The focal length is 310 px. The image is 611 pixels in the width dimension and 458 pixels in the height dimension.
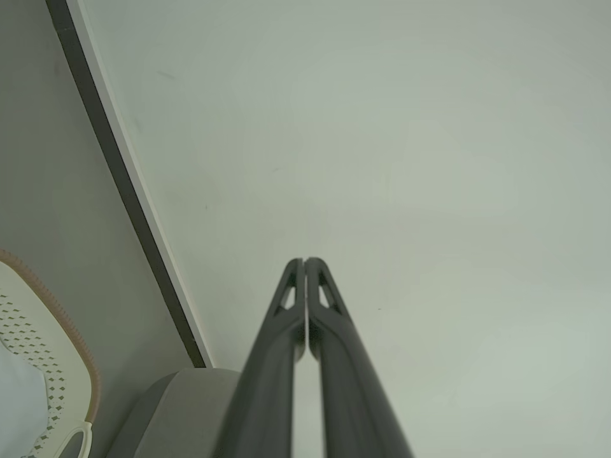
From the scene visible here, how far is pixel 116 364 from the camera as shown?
2.139 ft

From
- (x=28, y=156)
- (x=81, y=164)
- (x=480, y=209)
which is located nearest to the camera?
(x=28, y=156)

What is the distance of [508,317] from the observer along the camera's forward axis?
2.671 feet

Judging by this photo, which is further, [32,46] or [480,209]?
[480,209]

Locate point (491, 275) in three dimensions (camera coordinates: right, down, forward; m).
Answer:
(0.458, 0.114, 0.758)

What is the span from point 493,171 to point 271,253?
52.0 cm

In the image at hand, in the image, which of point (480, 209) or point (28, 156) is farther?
point (480, 209)

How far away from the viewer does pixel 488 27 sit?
21.09 inches

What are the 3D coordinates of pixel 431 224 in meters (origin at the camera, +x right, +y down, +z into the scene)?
(0.286, -0.010, 0.709)

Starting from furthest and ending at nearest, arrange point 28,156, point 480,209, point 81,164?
point 480,209 → point 81,164 → point 28,156

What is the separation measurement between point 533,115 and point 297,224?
0.514 meters

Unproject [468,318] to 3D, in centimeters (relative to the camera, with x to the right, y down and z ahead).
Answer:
(44.0, 24.1, 82.5)

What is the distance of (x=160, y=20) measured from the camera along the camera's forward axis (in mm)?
554

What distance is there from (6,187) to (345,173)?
0.592 m

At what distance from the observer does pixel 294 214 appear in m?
0.717

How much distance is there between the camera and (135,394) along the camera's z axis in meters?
0.701

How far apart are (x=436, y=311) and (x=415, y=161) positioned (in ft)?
1.367

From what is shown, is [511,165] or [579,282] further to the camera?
[579,282]

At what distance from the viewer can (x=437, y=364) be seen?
0.912 m

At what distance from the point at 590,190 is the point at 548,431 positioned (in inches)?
36.76

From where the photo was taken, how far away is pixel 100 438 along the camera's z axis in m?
0.584

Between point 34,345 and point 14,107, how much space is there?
1.249ft

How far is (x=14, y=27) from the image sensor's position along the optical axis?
0.482 meters
